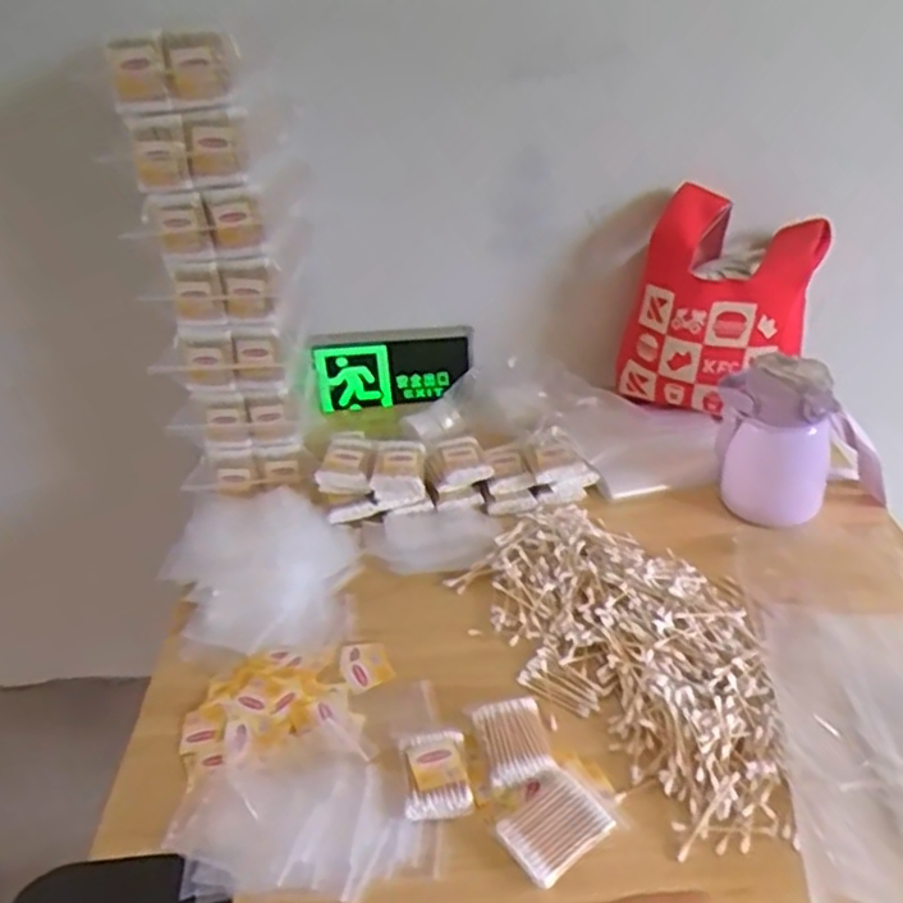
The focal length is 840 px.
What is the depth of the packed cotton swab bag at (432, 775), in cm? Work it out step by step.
Opposite edges: (438, 731), (438, 820)
Real size ~ 7.0 cm
Size in pixels = 820 - 731 = 89 px
Distance from the camera = focal length * real size / size in pixels = 840 * 7.0 / 89 = 66.1 cm
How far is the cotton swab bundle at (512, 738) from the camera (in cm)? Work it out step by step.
Opposite edges: (499, 701), (524, 783)
Real size ~ 7.0 cm
Size in pixels = sqrt((524 - 499)**2 + (783 - 701)**2) = 86 px
Distance from the camera = focal length * real size / size in pixels = 840 * 7.0 / 86 = 68.4 cm
